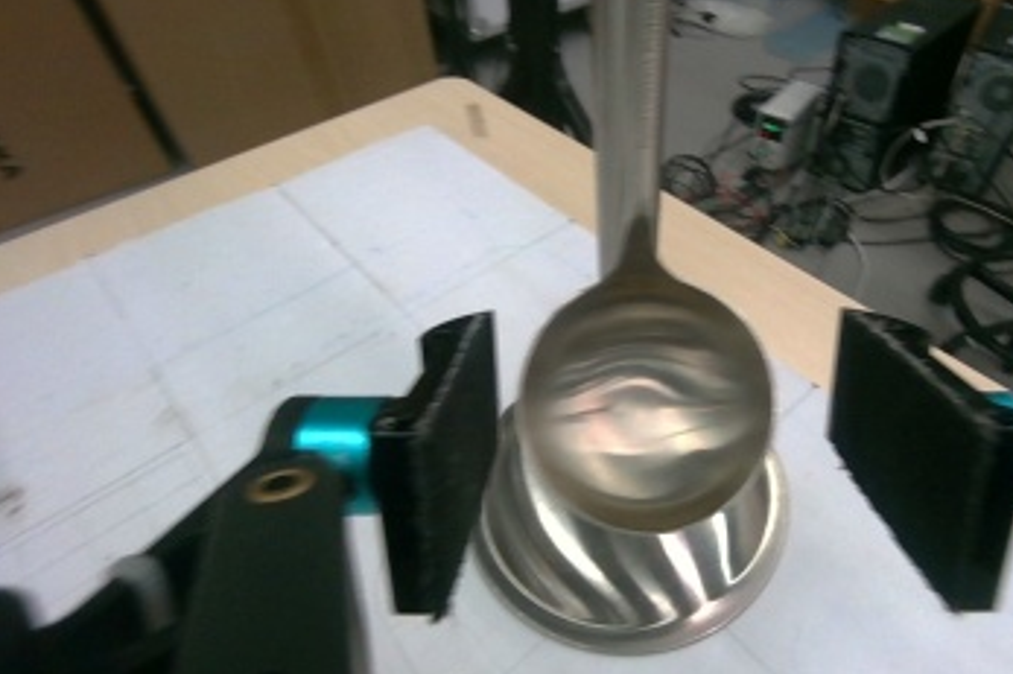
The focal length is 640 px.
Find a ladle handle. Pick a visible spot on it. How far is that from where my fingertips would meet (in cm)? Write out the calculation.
Where the fingertips would meet: at (650, 372), depth ≈ 11.2 cm
Ladle handle: at (634, 124), depth ≈ 15.5 cm
Ahead = object depth − fingertip depth = 15.5 − 11.2 = 4.3 cm
Right of the fingertips ≈ 0.0 cm
Down from the fingertips ≈ -5.8 cm
Distance = √(ahead² + right² + down²) = √(4.3² + 0.0² + (-5.8)²) = 7.2 cm
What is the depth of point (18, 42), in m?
1.290
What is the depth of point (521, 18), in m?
1.240
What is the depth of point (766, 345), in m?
0.354
